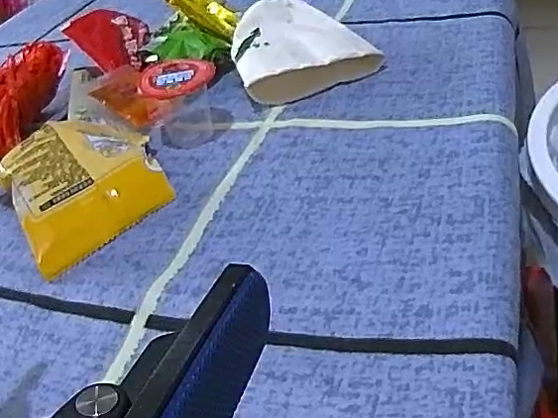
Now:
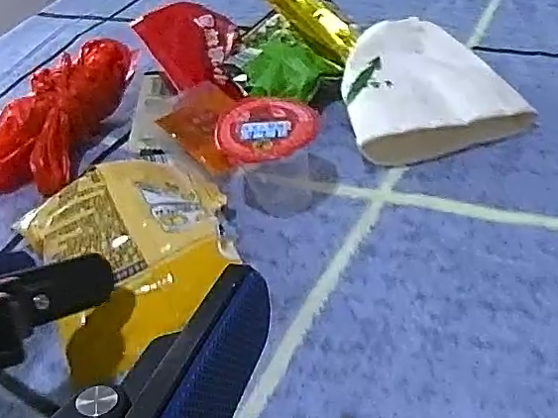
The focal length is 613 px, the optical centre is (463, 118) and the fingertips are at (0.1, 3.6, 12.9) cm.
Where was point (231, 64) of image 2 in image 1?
[143, 51]
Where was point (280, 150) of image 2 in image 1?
[186, 88]
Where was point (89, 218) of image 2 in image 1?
[46, 155]
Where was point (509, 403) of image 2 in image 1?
[364, 232]
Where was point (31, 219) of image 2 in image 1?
out of view
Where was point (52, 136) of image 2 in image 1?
[5, 119]
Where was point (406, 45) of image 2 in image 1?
[279, 17]
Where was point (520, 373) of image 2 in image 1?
[372, 213]
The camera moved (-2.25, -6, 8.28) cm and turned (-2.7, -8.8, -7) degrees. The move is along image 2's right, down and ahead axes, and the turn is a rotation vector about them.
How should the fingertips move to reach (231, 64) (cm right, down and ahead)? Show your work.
Match in image 1: (143, 51)
Lens distortion: too large to triangulate
Depth by eye ~ 33.5 cm
Right of the camera ~ -13.4 cm
Down from the camera ~ -3.1 cm
Offset = (right, down, depth) - fingertips = (-13.4, -3.1, 33.5) - (0.1, 3.6, 12.9) = (-13.5, -6.7, 20.6) cm
Would the fingertips close on that exact spot? no
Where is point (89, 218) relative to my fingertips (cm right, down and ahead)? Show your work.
Match in image 1: (46, 155)
Lens distortion: too large to triangulate
Depth by eye ~ 21.7 cm
Right of the camera ~ -15.4 cm
Down from the camera ~ 4.1 cm
Offset = (right, down, depth) - fingertips = (-15.4, 4.1, 21.7) - (0.1, 3.6, 12.9) = (-15.5, 0.5, 8.8) cm
Would the fingertips close on that exact spot? no
